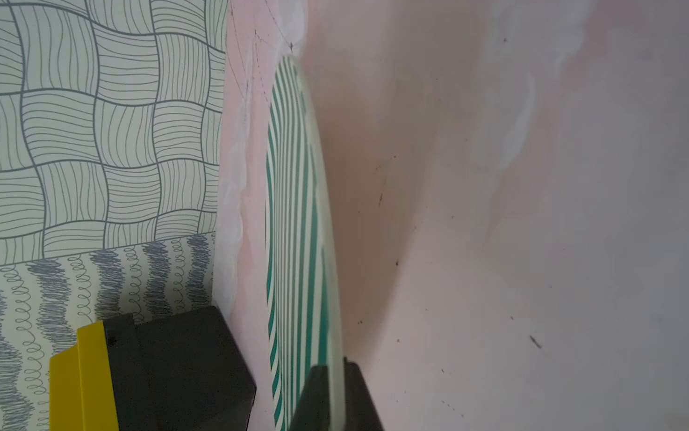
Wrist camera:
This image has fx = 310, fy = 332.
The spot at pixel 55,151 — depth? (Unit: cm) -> Roughly 30.8 cm
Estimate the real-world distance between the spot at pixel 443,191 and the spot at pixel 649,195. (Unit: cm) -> Roughly 7.3 cm
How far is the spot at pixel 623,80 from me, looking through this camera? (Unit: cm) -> Roughly 10.6 cm
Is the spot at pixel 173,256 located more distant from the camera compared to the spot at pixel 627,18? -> Yes
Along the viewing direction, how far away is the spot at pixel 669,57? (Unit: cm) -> Roughly 9.8 cm
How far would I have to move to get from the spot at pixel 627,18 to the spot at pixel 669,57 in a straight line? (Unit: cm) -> Roughly 1.7 cm
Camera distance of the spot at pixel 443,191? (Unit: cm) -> Roughly 15.9 cm
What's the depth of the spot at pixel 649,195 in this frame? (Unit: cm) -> Roughly 10.6 cm
